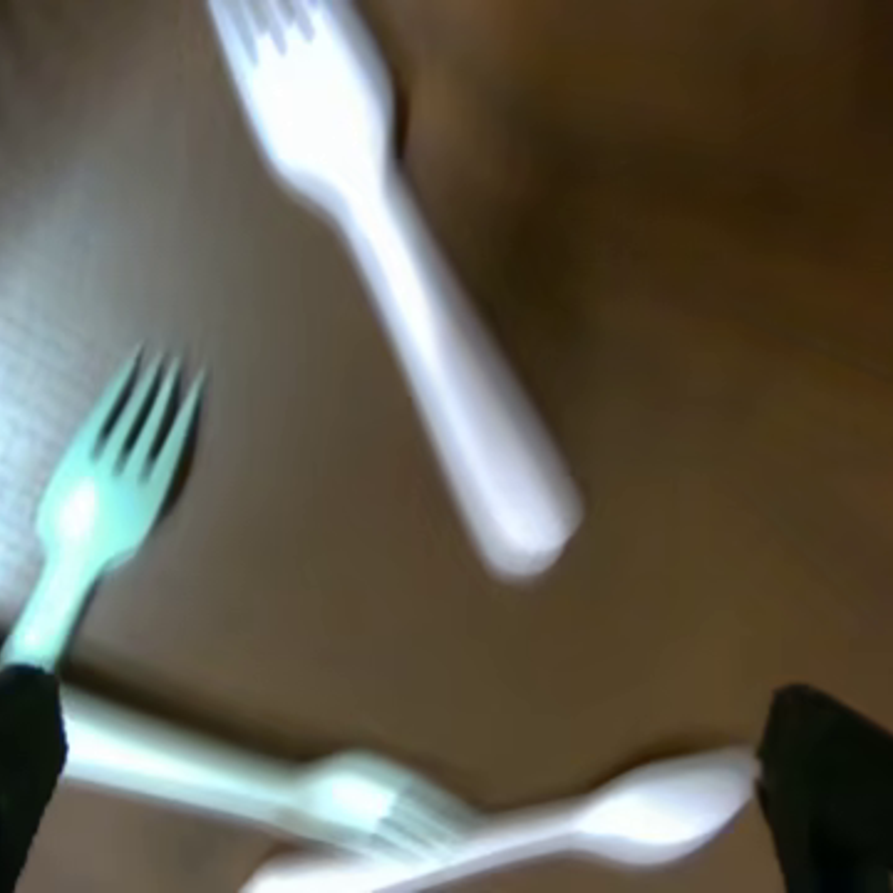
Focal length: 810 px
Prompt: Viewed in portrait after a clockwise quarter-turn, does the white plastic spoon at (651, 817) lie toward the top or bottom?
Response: Bottom

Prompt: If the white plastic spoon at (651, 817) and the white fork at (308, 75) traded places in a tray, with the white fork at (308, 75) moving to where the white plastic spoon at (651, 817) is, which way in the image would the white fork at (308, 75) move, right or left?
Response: Right

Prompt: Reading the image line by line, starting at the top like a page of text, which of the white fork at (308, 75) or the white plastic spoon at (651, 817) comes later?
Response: The white plastic spoon

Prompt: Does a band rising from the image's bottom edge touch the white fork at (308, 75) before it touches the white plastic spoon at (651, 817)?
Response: No

